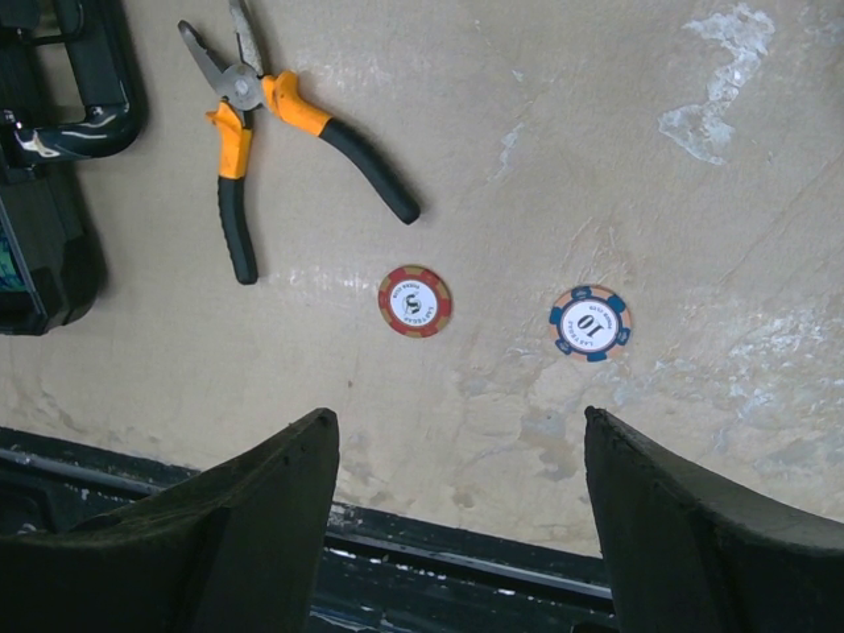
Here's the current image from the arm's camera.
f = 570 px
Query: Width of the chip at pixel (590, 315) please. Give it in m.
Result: 0.039 m
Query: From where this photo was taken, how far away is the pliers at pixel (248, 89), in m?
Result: 0.269 m
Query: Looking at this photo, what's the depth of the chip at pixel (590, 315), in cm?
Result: 28.2 cm
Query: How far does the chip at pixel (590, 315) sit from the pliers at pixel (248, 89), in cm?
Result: 19.6 cm
